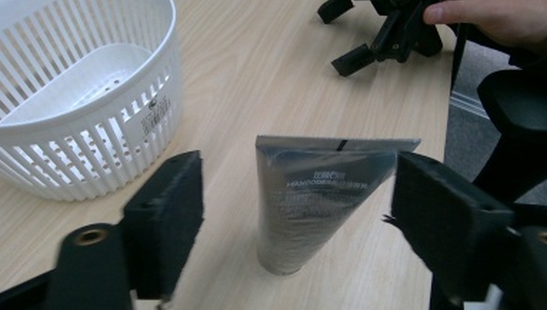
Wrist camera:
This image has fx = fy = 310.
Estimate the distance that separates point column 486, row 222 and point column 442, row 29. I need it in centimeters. 44.6 cm.
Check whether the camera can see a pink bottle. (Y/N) N.
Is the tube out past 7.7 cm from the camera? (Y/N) Y.
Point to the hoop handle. I don't see the hoop handle anywhere in the frame.
